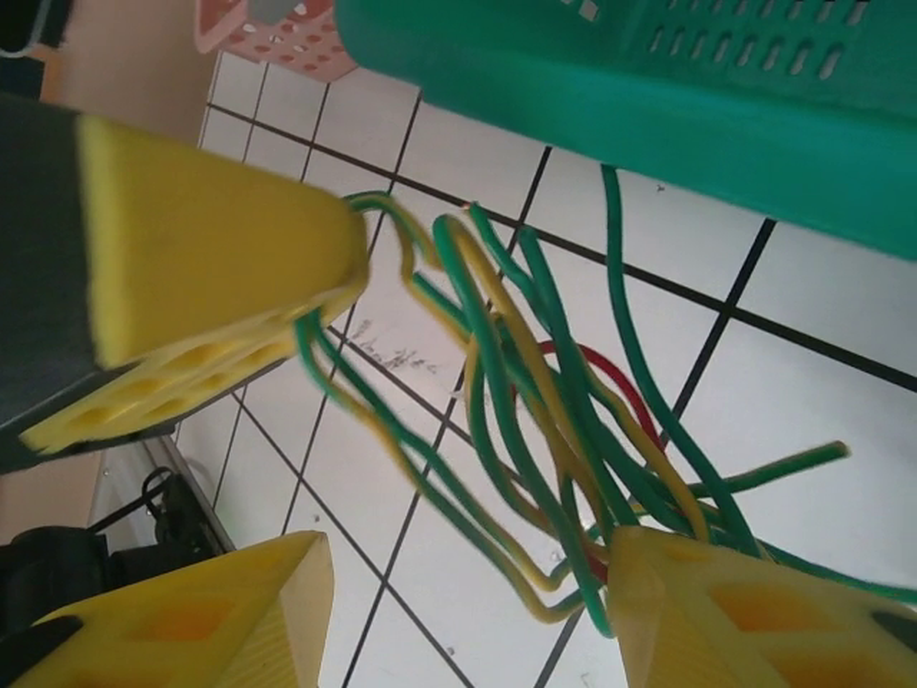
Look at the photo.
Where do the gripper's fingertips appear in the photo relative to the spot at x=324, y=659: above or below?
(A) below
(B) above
B

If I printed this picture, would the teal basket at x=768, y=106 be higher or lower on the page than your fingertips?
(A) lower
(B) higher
B

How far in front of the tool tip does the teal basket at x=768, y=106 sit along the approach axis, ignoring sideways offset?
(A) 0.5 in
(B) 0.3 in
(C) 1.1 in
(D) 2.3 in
C

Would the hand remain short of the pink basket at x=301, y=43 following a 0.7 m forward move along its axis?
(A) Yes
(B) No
B

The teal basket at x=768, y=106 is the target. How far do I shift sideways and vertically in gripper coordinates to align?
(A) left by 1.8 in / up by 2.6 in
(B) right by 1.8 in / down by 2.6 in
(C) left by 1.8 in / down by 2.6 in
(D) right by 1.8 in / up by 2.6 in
D

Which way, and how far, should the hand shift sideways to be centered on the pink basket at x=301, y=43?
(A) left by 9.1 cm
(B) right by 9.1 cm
A

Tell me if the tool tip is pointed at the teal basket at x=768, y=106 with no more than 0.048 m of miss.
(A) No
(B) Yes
A

